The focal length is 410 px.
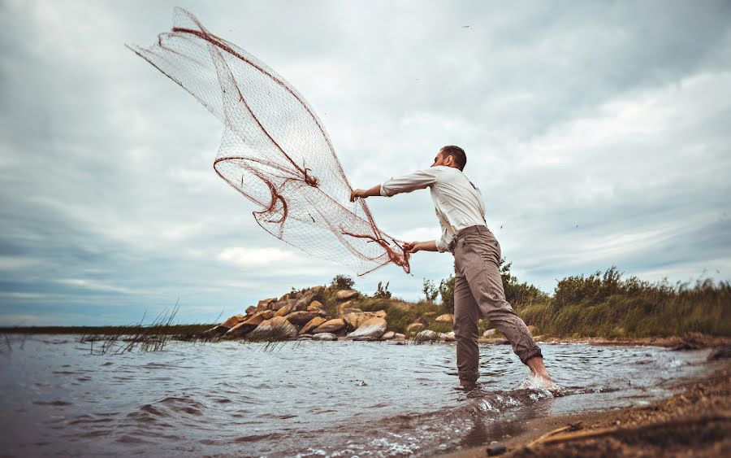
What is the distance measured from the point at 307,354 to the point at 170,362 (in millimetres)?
3515

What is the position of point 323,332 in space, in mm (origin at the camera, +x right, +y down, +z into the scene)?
(-1858, 4582, 18359)

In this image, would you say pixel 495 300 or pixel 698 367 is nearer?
pixel 698 367

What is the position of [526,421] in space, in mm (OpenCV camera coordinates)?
(1208, 1442, 3096)

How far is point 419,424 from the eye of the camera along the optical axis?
132 inches

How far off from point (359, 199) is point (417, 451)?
3840 mm

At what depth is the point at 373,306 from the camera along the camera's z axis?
22875 millimetres

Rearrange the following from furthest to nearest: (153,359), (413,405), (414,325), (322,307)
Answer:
(322,307)
(414,325)
(153,359)
(413,405)

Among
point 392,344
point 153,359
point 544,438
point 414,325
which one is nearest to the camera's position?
point 544,438

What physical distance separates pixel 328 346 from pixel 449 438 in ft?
36.2

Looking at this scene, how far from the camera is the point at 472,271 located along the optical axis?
4520mm

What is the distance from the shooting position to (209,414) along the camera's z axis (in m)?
4.05

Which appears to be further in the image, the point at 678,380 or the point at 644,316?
the point at 644,316

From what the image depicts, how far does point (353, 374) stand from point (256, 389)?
1.76 meters

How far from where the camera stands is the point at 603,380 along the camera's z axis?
4656 mm

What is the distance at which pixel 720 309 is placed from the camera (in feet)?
9.65

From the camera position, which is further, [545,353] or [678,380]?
[545,353]

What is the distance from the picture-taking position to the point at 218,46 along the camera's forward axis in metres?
5.18

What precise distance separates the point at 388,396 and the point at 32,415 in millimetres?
3326

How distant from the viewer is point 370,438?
3061 millimetres

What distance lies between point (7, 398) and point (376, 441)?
3.61m

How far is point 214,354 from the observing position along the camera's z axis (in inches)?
386

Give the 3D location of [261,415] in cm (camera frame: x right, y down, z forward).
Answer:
(-101, 181, 402)
